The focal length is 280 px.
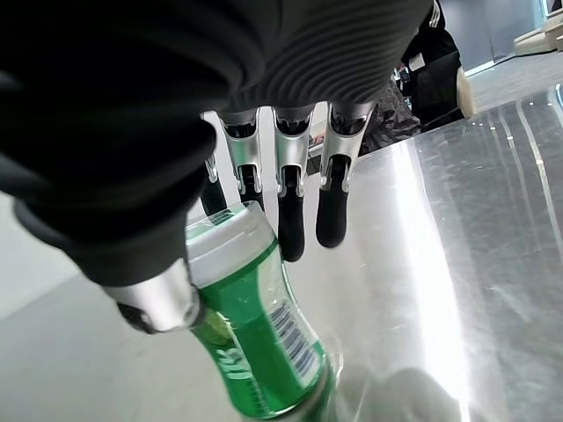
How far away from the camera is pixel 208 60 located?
4.5 cm

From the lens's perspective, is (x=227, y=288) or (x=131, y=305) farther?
(x=227, y=288)

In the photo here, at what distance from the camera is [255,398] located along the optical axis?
111 millimetres

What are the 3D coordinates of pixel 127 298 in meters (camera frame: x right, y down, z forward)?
(-0.031, 0.016, 0.061)

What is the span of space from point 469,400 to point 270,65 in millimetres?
130

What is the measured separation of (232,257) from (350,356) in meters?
0.087

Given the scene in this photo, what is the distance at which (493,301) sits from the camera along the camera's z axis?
13.2cm

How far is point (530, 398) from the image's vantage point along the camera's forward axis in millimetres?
92

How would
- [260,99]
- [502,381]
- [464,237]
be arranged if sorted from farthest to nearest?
[464,237], [502,381], [260,99]

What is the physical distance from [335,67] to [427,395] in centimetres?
12.2

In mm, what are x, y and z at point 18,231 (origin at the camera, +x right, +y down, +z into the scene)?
(-597, 17, 660)

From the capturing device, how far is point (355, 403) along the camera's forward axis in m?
0.116

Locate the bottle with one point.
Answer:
[256,325]

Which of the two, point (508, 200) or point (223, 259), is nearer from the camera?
point (223, 259)

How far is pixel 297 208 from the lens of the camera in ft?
0.477

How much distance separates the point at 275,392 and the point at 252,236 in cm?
6.4

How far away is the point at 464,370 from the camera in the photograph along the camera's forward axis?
11.0 centimetres

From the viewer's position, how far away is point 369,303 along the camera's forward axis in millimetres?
163
